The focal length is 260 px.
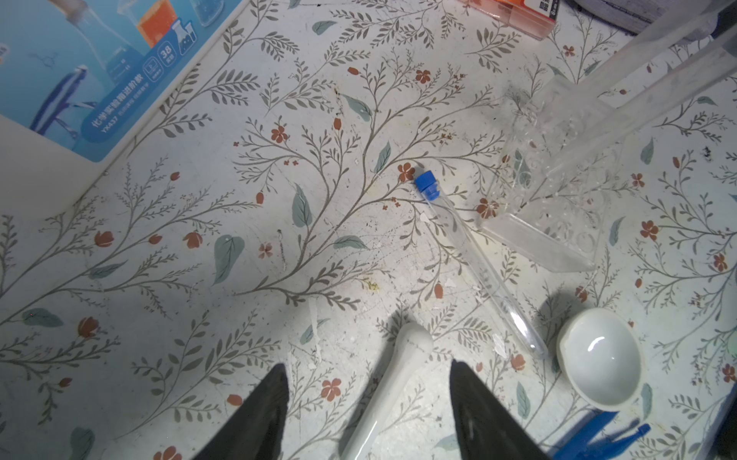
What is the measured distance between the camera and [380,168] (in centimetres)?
21.4

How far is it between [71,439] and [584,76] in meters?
0.489

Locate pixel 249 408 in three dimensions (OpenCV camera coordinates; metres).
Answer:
(-0.033, 0.046, 0.071)

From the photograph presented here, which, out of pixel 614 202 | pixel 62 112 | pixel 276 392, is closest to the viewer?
pixel 276 392

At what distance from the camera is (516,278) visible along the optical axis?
21.4cm

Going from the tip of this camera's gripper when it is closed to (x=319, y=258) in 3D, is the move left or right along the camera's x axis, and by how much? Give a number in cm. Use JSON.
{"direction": "left", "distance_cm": 3.6}

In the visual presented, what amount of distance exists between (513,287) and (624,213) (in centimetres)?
13.7

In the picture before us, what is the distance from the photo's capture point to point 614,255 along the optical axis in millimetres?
231

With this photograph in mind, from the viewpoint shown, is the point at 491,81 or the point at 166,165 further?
the point at 491,81

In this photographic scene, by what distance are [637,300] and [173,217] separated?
1.256ft

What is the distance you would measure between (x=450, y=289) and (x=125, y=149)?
26.0cm

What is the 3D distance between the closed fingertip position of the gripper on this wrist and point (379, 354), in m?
0.099

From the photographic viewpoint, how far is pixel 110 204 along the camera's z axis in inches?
7.05

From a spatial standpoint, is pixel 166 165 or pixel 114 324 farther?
pixel 166 165

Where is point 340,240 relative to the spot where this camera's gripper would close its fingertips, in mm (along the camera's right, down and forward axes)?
(-21, -43, 104)

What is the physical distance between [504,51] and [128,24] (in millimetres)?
295

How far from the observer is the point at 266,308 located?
18.2 cm

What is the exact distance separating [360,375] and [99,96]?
0.741 ft

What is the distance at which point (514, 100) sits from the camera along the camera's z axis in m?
0.246

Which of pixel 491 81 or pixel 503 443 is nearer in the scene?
pixel 503 443

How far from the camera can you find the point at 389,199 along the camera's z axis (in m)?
0.210

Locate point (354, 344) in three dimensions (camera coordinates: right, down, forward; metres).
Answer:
(-0.011, 0.077, 0.186)

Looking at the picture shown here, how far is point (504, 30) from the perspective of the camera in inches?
10.25

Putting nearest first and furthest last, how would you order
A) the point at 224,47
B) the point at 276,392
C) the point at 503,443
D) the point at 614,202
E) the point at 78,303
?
the point at 503,443
the point at 276,392
the point at 78,303
the point at 224,47
the point at 614,202

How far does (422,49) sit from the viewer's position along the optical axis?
242 mm

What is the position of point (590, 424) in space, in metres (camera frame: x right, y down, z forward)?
(0.169, 0.138, 0.196)

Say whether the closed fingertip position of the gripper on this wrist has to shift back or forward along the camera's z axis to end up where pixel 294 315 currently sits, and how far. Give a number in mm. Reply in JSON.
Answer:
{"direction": "forward", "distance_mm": 90}
